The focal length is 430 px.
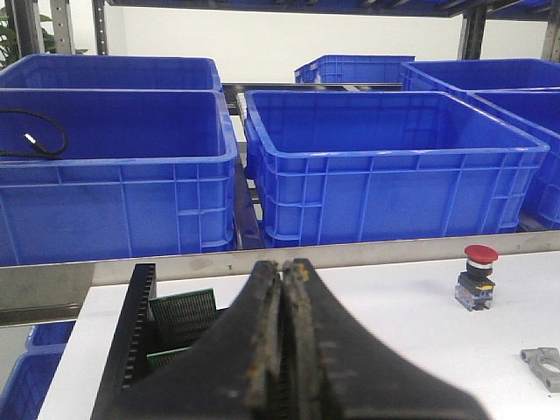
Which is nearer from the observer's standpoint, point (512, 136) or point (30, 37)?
point (512, 136)

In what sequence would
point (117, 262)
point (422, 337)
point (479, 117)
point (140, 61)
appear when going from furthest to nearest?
point (140, 61)
point (479, 117)
point (117, 262)
point (422, 337)

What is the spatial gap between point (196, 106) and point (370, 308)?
506 mm

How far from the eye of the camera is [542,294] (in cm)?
58.9

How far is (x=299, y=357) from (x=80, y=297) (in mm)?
587

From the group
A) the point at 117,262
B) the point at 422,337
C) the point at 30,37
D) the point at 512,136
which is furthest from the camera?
the point at 30,37

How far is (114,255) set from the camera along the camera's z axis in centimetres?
59.1

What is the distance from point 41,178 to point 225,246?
0.247 meters

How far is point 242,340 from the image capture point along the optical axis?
78 mm

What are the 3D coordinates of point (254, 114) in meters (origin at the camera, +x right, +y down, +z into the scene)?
(-0.044, -0.127, 0.714)

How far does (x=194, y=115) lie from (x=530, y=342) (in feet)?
2.146

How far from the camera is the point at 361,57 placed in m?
1.867

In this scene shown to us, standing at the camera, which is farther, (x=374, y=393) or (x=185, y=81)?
(x=185, y=81)

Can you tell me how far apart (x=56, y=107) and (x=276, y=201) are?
47.9cm

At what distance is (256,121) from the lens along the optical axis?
678 millimetres

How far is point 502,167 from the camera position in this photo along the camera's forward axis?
633mm

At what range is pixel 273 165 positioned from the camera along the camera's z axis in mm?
578

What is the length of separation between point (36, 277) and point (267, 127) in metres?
0.479

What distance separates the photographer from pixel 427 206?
64.8 cm

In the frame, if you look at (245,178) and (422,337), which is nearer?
(422,337)

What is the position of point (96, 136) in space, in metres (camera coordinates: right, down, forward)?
(-0.351, -0.102, 0.824)

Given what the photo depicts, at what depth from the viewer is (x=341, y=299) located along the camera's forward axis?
1.868 ft

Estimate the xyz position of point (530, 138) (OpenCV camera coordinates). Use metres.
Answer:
(0.387, -0.080, 0.671)
